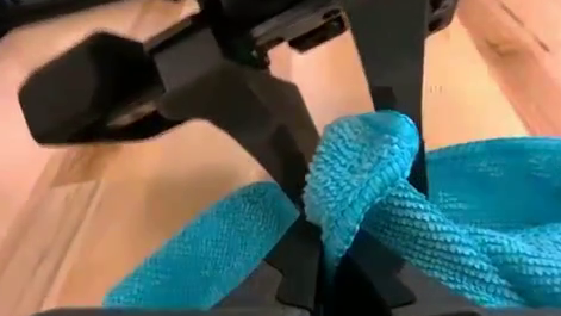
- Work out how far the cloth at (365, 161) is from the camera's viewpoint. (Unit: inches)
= 3.7
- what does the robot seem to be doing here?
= It seems to be grasping or picking up a piece of fabric.
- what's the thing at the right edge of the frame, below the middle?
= It's a teal textured cloth, like a towel.
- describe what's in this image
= A black gripper has its fingers around a bunched-up fold of teal textured cloth, with a light wood surface behind it.
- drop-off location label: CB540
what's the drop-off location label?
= CB540
